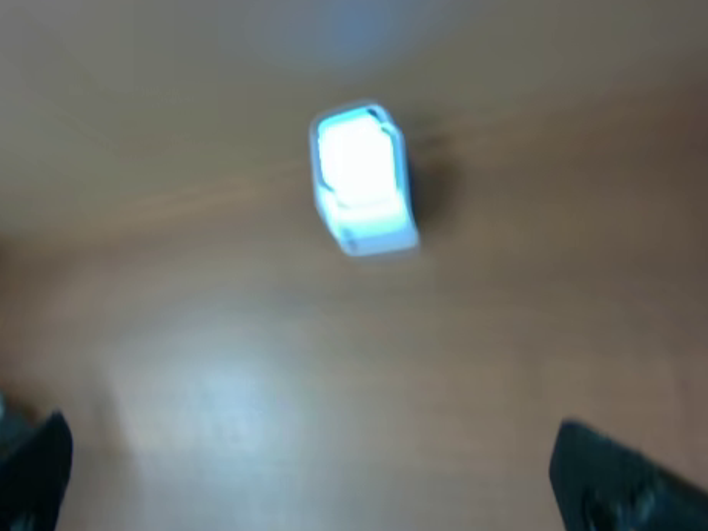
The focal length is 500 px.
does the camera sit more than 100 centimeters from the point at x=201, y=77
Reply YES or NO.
NO

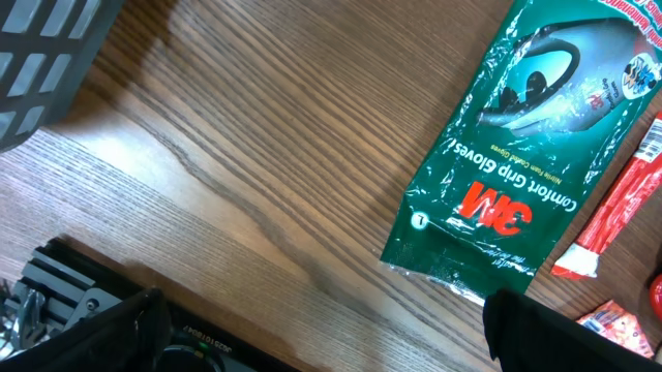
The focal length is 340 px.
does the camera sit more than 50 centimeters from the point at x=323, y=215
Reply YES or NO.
NO

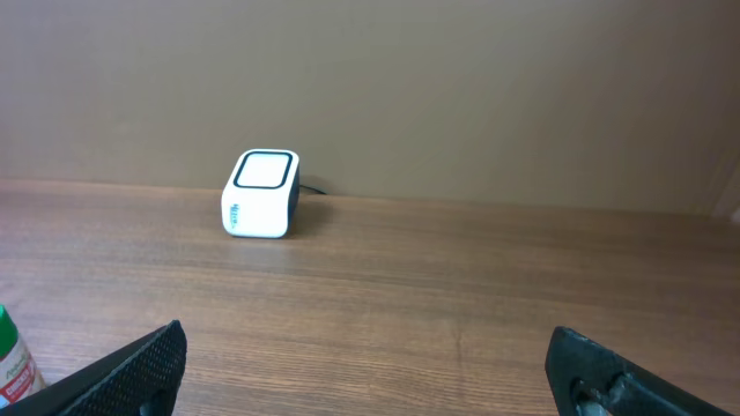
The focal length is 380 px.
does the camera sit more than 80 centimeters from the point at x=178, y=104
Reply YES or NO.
NO

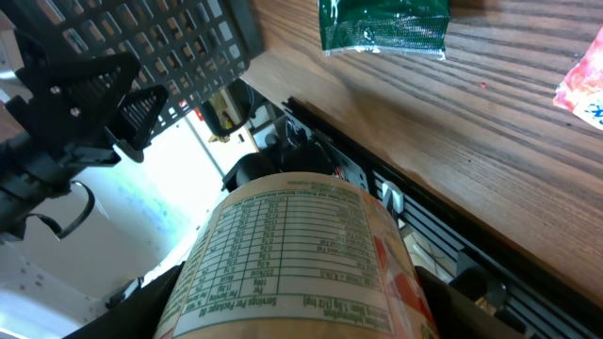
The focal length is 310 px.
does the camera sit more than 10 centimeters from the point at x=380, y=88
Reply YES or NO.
YES

